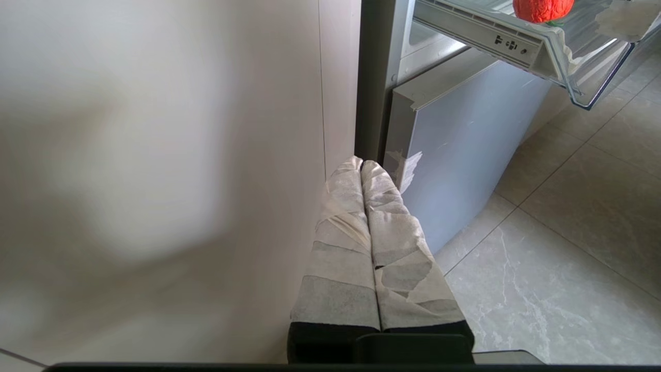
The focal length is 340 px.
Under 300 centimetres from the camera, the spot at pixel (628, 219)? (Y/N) Y
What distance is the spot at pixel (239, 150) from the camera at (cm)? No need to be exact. 38 centimetres
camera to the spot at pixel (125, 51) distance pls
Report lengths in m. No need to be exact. 0.26 metres
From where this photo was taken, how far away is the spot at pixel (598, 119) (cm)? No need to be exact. 159 centimetres
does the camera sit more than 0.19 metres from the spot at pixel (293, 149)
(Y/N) Y
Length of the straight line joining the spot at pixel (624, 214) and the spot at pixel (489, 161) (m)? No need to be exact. 0.81 metres
